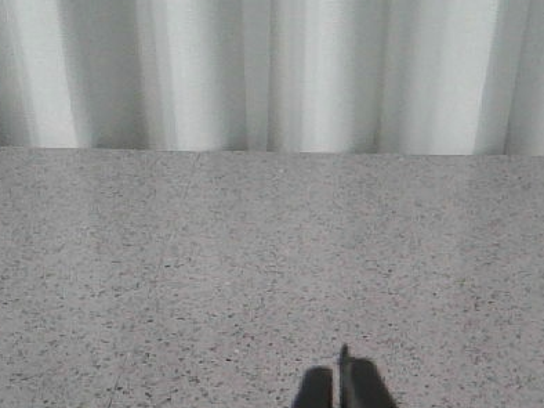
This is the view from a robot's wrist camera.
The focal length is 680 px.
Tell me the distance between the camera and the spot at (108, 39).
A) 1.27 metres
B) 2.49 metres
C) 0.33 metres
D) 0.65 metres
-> D)
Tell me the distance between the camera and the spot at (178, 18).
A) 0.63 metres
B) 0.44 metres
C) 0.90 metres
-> A)
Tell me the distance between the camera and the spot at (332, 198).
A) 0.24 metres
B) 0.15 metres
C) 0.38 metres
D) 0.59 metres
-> D)
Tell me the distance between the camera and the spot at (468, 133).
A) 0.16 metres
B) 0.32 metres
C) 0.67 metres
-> C)
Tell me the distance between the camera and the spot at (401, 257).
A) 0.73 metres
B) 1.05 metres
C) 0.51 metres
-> C)
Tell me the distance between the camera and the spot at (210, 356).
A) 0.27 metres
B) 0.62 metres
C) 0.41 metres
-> C)
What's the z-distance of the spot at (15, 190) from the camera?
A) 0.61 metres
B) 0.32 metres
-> A)
